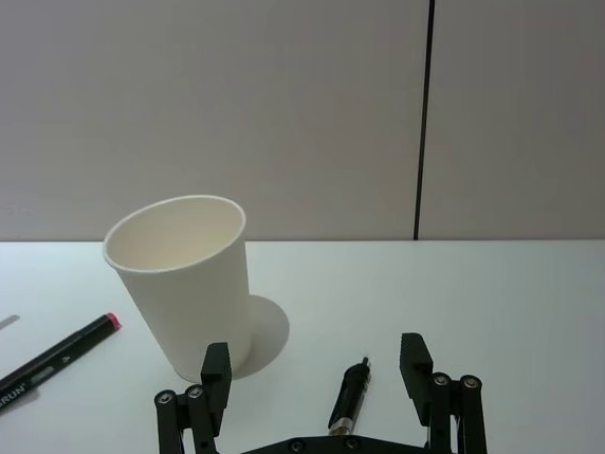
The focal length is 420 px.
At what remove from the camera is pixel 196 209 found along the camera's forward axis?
32.4cm

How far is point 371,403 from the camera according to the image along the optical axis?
0.289 m

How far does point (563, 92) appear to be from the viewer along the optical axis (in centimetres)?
34.2

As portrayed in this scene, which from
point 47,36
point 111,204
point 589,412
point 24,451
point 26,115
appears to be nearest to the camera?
point 589,412

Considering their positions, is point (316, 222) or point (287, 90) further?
point (316, 222)

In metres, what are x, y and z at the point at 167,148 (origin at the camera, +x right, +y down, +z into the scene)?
(-0.131, -0.076, 0.406)

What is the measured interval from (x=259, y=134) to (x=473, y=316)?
0.808ft

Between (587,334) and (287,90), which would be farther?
(287,90)

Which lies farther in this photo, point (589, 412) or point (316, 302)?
point (316, 302)

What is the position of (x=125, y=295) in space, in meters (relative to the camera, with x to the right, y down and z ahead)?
(-0.180, 0.070, 0.424)

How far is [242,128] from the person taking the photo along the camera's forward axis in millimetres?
389

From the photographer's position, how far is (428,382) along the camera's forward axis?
14.8 centimetres

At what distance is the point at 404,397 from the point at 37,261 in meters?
0.421

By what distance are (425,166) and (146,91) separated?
26.6cm

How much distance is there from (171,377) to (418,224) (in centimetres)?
27.4

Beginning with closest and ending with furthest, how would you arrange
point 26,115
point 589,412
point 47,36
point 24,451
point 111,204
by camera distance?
point 589,412
point 24,451
point 47,36
point 26,115
point 111,204

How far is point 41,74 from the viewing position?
374 millimetres

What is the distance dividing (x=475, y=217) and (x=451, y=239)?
3.4cm

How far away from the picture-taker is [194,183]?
0.426 m

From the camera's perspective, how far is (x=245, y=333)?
0.322 meters

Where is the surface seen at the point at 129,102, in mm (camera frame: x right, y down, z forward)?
(-159, -115, 383)

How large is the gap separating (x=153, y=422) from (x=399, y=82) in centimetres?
33.2

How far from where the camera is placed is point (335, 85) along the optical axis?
1.179ft
